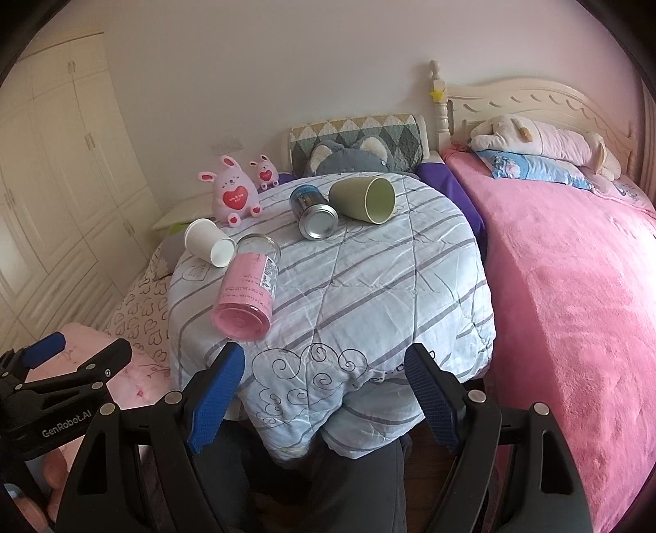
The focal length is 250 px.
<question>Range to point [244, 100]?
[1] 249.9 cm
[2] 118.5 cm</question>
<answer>[2] 118.5 cm</answer>
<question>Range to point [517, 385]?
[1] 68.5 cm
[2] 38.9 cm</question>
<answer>[2] 38.9 cm</answer>
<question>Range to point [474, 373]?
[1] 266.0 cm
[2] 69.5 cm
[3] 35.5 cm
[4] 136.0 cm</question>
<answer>[3] 35.5 cm</answer>
